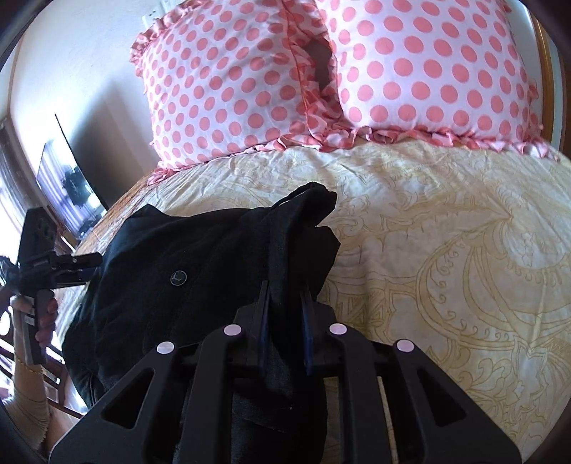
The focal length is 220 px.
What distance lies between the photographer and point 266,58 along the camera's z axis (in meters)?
0.311

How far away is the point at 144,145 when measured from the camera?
71.9 cm

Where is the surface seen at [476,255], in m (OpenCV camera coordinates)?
(0.146, 0.016, 0.123)

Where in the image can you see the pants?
(303, 214)

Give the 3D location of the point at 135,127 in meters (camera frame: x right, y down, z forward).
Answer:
(-0.604, -0.426, 0.653)

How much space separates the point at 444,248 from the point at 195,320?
189mm

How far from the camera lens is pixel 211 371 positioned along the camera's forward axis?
56 millimetres

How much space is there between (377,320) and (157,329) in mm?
157

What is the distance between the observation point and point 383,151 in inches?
10.62

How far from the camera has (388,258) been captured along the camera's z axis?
0.152 metres

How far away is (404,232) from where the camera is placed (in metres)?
0.164

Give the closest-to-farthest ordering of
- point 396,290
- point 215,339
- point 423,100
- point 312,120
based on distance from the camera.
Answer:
point 215,339 → point 396,290 → point 423,100 → point 312,120

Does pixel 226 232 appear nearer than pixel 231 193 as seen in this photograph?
Yes

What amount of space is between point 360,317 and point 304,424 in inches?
2.95

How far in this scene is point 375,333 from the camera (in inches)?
4.56

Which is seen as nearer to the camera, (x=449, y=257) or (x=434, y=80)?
(x=449, y=257)

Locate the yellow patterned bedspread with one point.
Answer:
(446, 250)

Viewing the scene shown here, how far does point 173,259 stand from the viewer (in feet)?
0.602

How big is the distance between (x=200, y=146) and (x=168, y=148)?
0.116m
